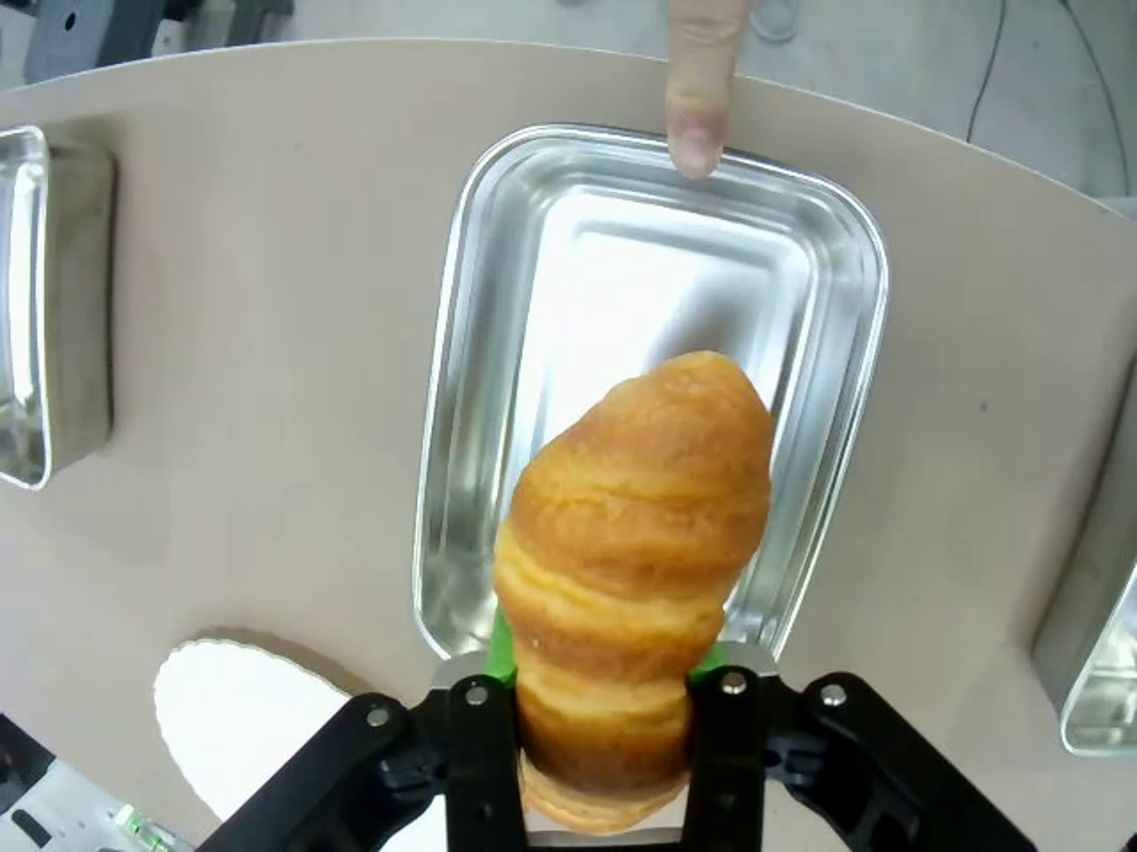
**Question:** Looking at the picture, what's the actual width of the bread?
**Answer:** about 4.2 cm

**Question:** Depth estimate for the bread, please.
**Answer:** about 9.8 cm

